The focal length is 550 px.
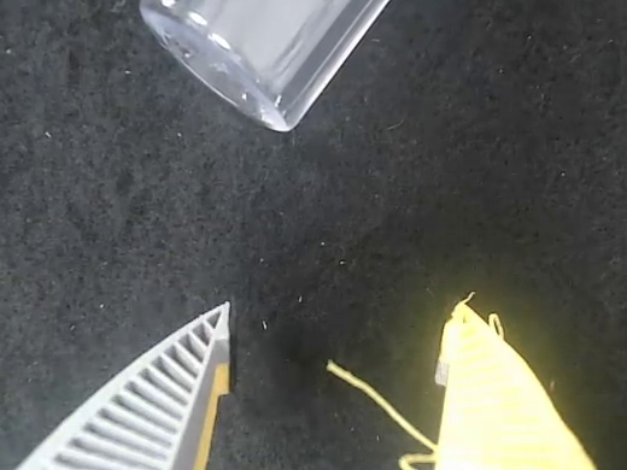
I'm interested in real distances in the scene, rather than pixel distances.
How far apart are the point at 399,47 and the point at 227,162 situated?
55mm

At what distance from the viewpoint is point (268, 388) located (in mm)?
140

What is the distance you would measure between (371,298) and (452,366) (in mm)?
37

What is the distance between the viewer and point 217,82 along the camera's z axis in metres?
0.13

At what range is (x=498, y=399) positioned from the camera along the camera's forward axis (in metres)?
0.10

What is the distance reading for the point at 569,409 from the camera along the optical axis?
0.14m

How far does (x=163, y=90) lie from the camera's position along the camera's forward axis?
0.14 meters

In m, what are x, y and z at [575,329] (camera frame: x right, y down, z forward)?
(0.068, 0.024, 0.144)

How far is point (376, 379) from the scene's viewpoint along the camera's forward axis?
141 mm

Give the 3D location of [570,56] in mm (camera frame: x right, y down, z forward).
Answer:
(68, -48, 150)

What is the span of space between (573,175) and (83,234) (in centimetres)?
12.8

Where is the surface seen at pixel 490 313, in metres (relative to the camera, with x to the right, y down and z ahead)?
(0.046, 0.020, 0.144)

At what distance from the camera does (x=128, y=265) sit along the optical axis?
140mm

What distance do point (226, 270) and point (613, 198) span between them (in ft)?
0.34

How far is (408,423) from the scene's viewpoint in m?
0.14

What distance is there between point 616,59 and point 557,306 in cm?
6.8

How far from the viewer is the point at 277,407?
13.9 cm

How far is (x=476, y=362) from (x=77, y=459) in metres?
0.07
